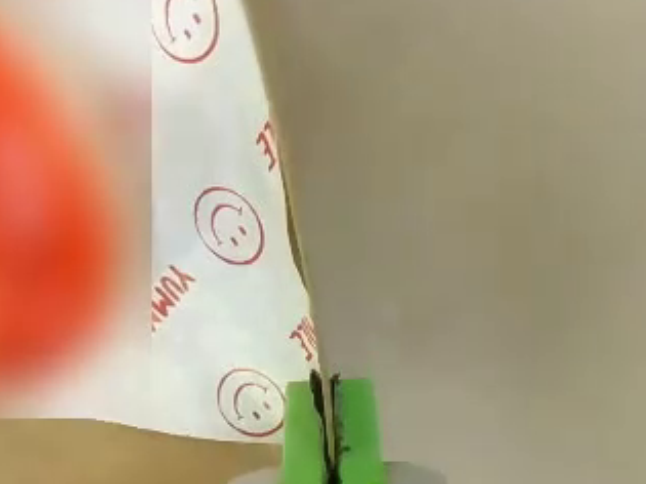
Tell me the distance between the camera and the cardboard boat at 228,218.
roughly 151 millimeters
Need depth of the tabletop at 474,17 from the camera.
roughly 349 millimeters
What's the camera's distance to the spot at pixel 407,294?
roughly 415 millimeters
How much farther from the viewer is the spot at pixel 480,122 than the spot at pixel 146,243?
roughly 222 millimeters
